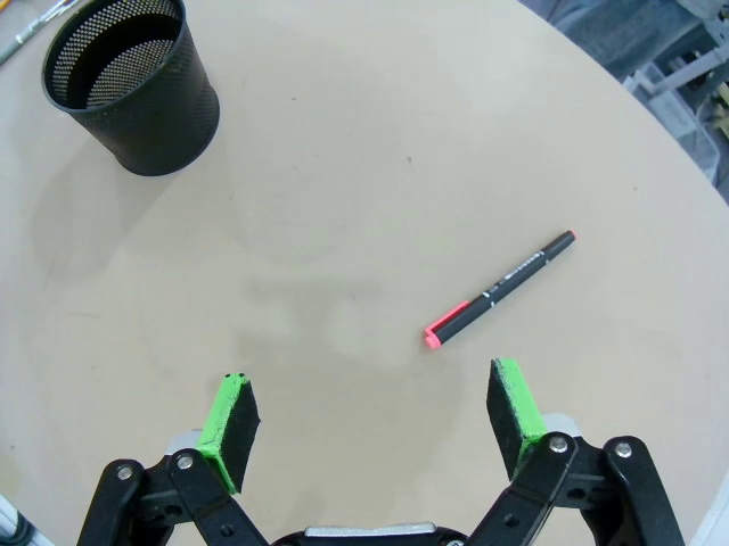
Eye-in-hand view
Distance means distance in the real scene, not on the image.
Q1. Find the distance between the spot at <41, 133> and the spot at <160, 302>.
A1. 17.3 centimeters.

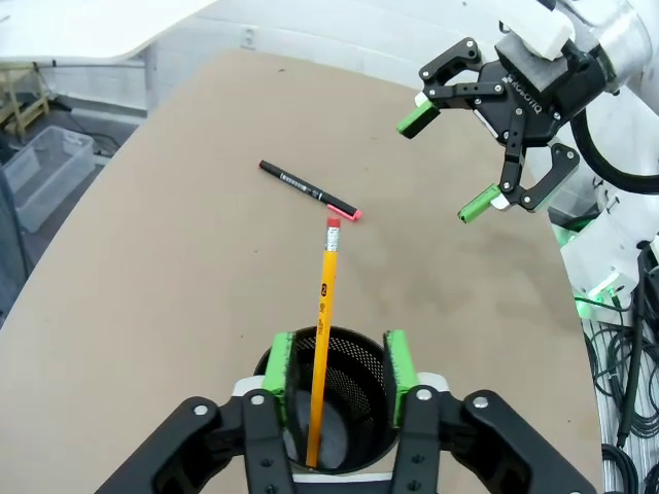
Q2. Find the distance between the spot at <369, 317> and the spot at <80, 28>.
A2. 90.6 centimeters.

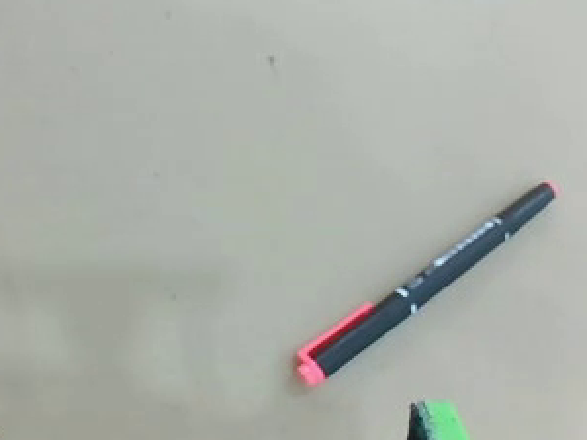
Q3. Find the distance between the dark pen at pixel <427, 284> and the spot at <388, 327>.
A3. 2.2 centimeters.

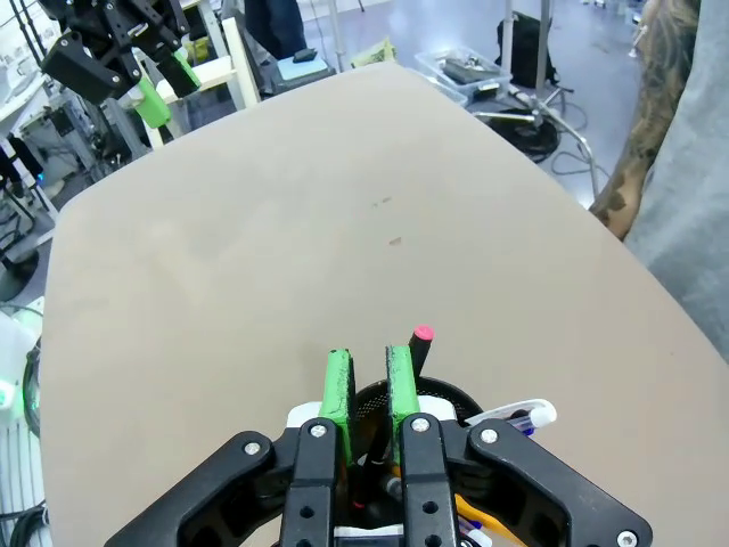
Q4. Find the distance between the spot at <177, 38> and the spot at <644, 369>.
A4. 45.2 centimeters.

